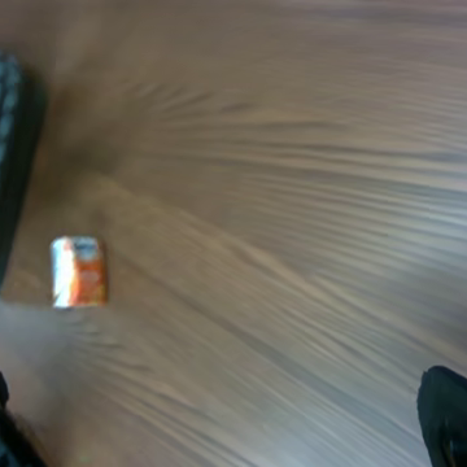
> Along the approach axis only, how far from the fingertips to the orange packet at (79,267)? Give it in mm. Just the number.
318
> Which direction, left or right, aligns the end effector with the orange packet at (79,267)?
left
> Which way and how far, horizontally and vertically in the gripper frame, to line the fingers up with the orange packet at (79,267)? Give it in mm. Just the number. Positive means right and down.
[-149, 149]
